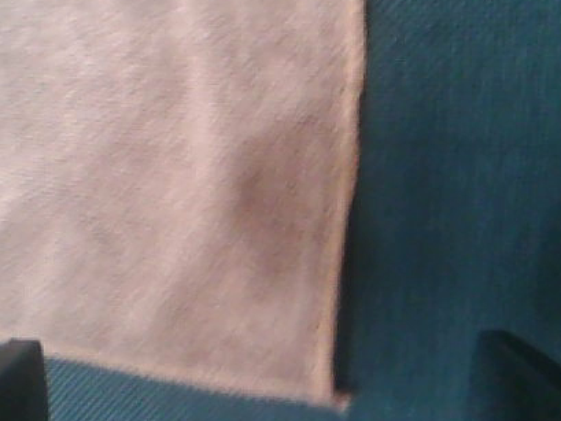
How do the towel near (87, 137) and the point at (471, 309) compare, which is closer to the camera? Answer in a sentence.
The point at (471, 309) is closer.
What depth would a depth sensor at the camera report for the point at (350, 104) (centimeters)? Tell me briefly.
Somewhere near 15.6 centimetres.
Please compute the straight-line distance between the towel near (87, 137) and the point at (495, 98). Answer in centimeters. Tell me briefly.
Somewhere around 10.5 centimetres.
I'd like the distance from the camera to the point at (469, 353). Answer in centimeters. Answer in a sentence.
Its depth is about 15.6 centimetres.
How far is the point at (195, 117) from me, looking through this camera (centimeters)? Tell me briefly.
Maybe 17.1 centimetres.
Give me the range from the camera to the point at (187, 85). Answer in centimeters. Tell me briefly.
17.0 centimetres or so.
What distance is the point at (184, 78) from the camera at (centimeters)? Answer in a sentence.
The camera is 17.0 centimetres from the point at (184, 78).
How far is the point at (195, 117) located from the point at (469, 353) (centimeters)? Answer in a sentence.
My estimate is 8.5 centimetres.
